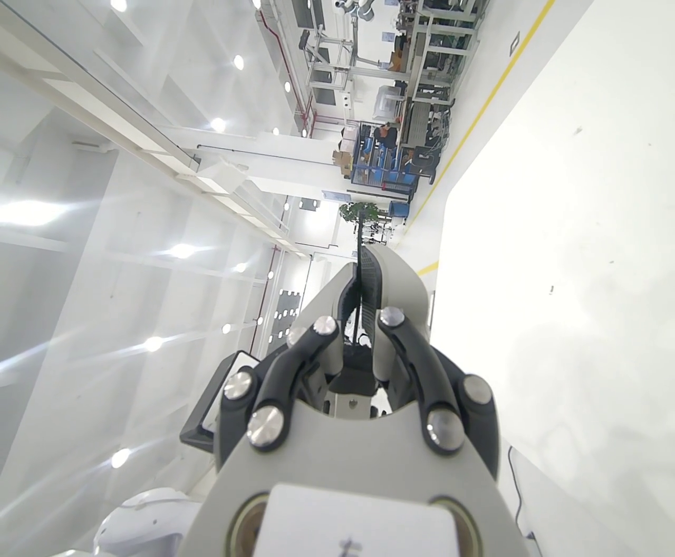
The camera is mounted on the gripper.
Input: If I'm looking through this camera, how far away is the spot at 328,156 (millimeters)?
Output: 5909
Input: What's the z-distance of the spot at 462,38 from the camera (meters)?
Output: 3.095
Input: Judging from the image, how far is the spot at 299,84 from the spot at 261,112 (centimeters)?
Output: 177.1
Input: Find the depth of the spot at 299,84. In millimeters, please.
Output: 7851
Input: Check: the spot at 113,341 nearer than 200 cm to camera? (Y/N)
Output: N.
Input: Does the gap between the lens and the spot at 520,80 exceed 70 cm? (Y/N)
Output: Y.
